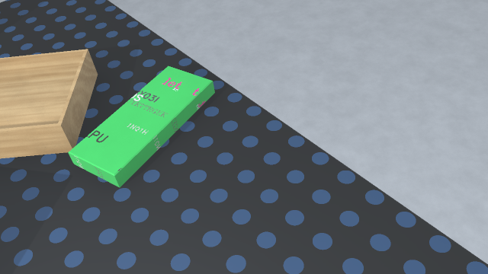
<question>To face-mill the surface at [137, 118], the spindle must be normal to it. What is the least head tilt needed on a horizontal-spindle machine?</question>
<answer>90 degrees.</answer>
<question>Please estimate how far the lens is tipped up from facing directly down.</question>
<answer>46 degrees.</answer>
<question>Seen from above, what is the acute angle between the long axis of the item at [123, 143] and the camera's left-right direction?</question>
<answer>57 degrees.</answer>
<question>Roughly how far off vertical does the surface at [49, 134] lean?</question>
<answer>0 degrees.</answer>
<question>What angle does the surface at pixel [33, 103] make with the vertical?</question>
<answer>90 degrees.</answer>
